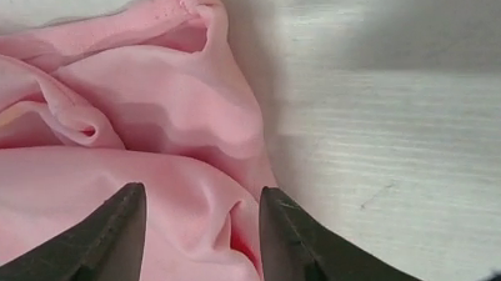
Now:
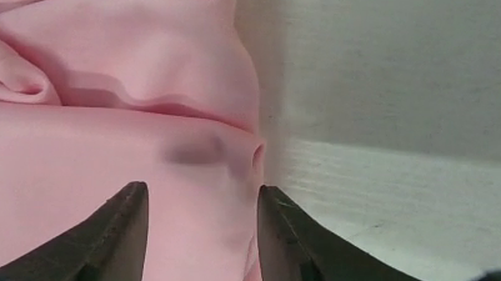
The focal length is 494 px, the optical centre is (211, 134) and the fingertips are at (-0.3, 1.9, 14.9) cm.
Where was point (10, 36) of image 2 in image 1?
[78, 82]
